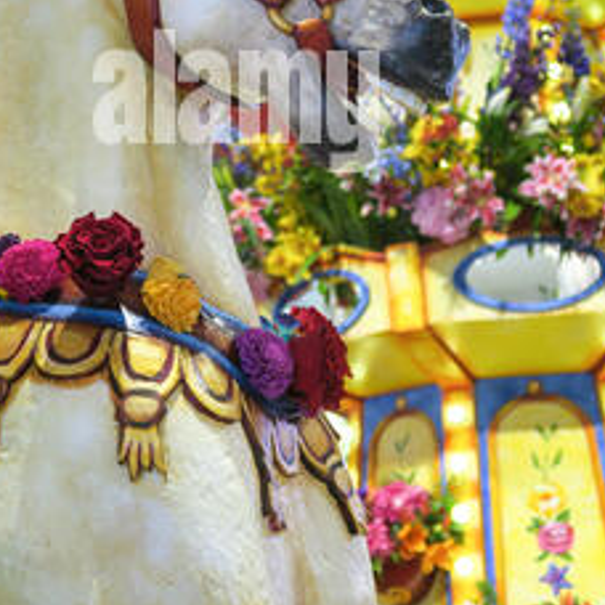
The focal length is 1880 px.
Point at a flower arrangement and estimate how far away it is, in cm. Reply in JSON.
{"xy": [409, 539], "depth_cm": 415.4}
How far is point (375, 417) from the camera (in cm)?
459.7
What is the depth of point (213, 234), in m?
2.357
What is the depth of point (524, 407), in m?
4.413
